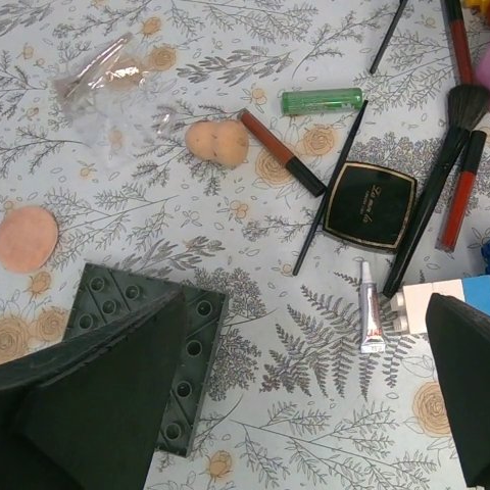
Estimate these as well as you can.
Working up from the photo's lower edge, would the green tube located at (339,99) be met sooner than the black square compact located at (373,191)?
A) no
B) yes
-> A)
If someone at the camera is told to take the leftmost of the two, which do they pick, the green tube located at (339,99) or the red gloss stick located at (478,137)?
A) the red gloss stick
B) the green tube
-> B)
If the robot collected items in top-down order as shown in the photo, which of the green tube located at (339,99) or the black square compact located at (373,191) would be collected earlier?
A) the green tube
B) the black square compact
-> A)
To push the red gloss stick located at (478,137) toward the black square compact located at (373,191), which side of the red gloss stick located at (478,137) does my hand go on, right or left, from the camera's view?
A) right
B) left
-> A)
